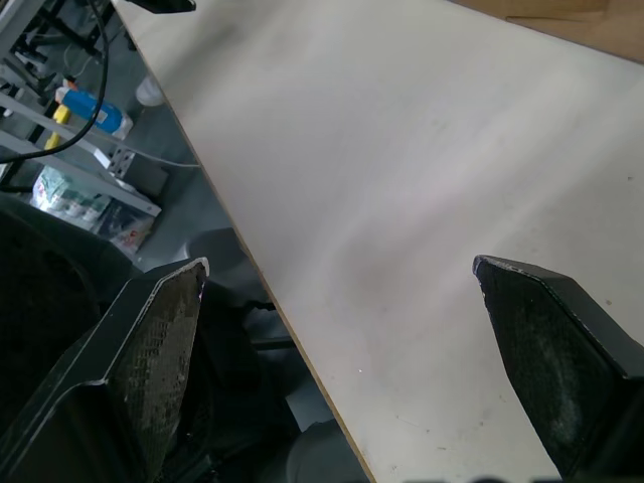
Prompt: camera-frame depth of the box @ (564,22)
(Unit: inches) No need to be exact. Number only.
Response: 6

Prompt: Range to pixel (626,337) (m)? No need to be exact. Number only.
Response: 0.06

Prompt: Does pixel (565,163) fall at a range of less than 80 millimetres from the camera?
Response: No

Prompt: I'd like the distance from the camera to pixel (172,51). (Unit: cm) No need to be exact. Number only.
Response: 32

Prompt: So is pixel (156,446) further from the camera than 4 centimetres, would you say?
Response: Yes

